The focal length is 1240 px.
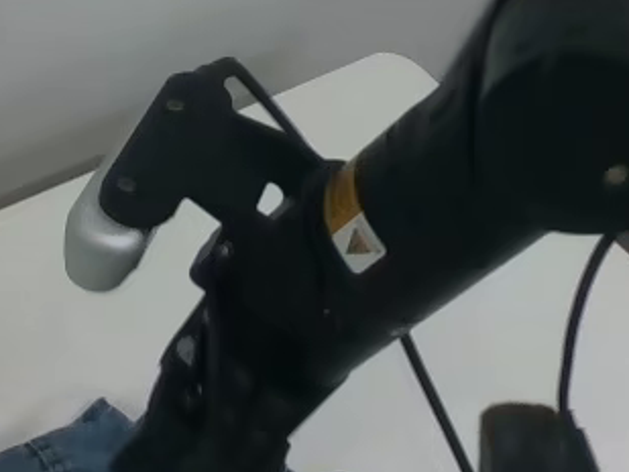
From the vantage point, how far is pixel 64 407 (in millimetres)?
702

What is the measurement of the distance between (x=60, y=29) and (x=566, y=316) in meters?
0.41

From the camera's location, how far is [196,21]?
0.98 metres

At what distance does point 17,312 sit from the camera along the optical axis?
2.408ft

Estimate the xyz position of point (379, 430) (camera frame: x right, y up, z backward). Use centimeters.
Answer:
(4.0, -11.9, -76.3)

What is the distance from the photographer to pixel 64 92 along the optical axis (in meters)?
0.90

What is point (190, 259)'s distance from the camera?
2.661 ft

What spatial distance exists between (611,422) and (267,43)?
18.39 inches

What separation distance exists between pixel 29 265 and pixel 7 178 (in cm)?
18.1

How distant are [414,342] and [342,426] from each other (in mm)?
98

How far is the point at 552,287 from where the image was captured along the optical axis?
913mm

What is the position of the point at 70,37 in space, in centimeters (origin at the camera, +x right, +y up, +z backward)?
(-16.8, 13.7, -85.6)

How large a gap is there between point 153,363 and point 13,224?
12.9 centimetres

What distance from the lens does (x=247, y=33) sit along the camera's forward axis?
106.2 centimetres

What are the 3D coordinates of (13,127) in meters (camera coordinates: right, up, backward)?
(-0.213, 0.077, -0.883)

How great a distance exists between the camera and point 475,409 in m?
0.81

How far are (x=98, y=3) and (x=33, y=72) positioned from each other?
0.213ft

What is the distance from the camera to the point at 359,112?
1.01m
